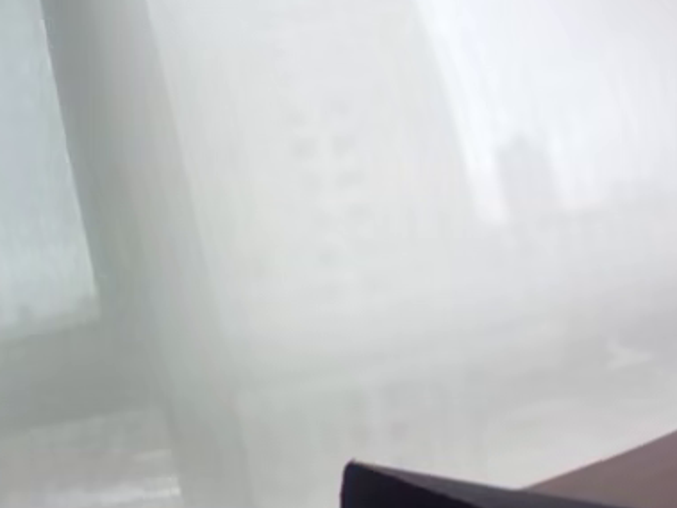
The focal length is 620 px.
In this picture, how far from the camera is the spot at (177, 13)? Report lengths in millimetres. 678
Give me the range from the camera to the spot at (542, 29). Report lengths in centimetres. 75.6
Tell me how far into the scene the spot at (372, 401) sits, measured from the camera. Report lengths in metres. 0.694
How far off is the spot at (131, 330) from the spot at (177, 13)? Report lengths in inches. 14.9
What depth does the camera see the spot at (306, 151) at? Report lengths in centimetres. 69.5
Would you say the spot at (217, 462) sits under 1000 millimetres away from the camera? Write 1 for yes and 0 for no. 1
